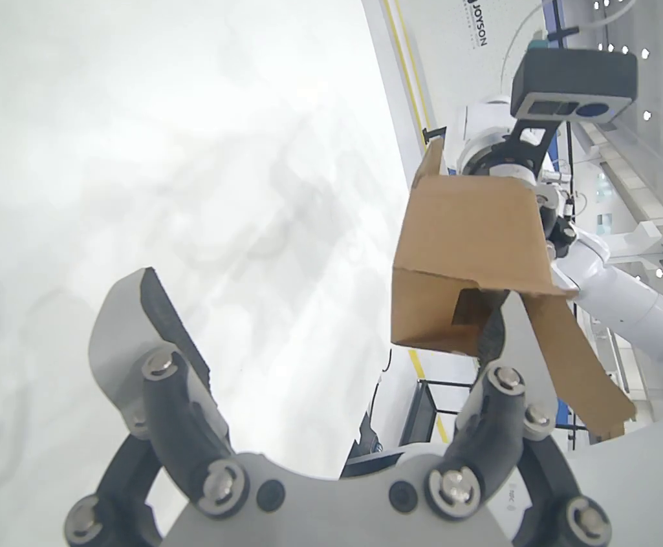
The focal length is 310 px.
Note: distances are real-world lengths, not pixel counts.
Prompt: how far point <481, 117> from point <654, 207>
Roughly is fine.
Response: 255 in

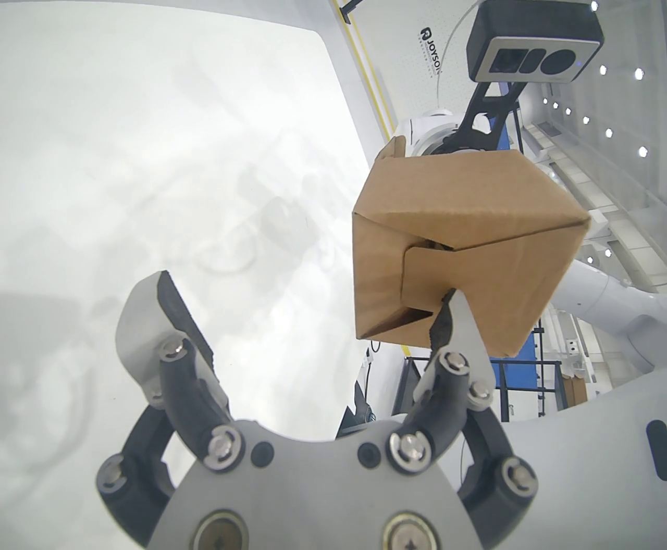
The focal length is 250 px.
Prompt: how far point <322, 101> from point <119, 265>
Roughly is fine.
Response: 19 in

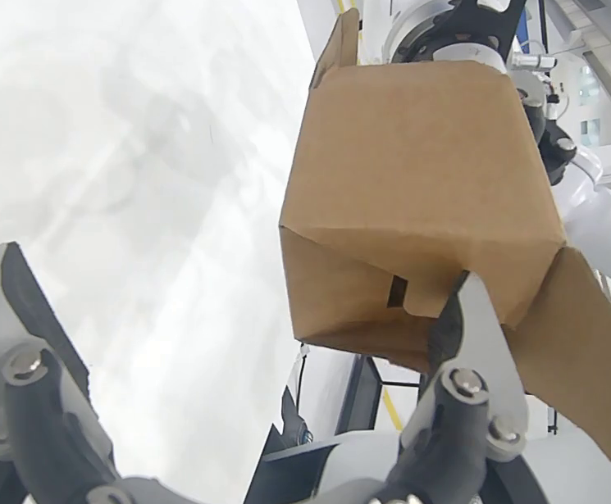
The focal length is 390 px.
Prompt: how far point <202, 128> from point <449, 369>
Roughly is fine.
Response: 13 in

